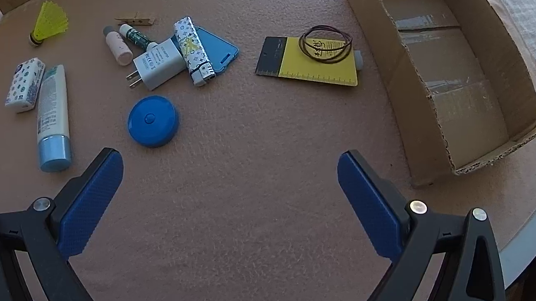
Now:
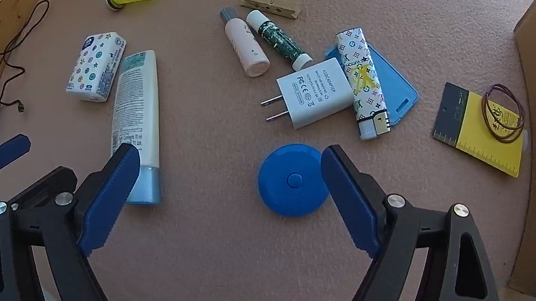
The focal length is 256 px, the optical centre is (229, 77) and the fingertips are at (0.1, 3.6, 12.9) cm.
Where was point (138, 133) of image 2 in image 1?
[53, 114]
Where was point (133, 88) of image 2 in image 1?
[49, 88]
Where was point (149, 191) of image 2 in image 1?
[62, 151]
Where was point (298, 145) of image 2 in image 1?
[151, 97]
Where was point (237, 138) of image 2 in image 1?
[117, 106]
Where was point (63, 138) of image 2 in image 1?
[5, 144]
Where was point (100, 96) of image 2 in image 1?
[29, 103]
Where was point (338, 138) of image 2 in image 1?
[181, 90]
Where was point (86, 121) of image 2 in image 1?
[21, 126]
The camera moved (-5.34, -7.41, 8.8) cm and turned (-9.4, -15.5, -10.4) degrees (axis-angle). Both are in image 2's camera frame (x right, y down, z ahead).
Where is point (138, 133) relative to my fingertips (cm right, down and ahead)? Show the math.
Same point in image 1: (53, 114)
Lens distortion: significant, but it mostly cancels in the depth
Corrected for the turn = (53, 114) rotated by (9.4, 15.5, 10.4) degrees = (141, 47)
Parallax in y = 47 - 133 = -86 px
Pixels from centre = 47 - 77 = -30 px
Depth = (focal length * move down - pixels from centre * move ahead) / parallax = (256 * (-7.41) - (-30) * 8.8) / (-86) = (-1896.96 - (-264)) / (-86) = -1632.96 / (-86) = 19.0 cm
Right of the camera: about -7.2 cm
Down from the camera: about 4.5 cm
From the fingertips = (right, down, depth) - fingertips = (-7.2, 4.5, 19.0) - (0.1, 3.6, 12.9) = (-7.3, 0.9, 6.1) cm
Would closing now pinch that exact spot? no
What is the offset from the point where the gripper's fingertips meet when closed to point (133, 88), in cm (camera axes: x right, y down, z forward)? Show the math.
Same point in image 1: (49, 88)
Lens distortion: significant, but it mostly cancels in the depth
Corrected for the turn = (49, 88) rotated by (9.4, 15.5, 10.4) degrees = (140, 24)
Parallax in y = 24 - 88 = -64 px
Pixels from centre = 24 - 77 = -53 px
Depth = (focal length * move down - pixels from centre * move ahead) / parallax = (256 * (-7.41) - (-53) * 8.8) / (-64) = (-1896.96 - (-466.4)) / (-64) = -1430.56 / (-64) = 22.4 cm
Right of the camera: about -8.8 cm
Down from the camera: about 1.0 cm
From the fingertips = (right, down, depth) - fingertips = (-8.8, 1.0, 22.4) - (0.1, 3.6, 12.9) = (-8.9, -2.6, 9.5) cm
Would closing now pinch that exact spot? no
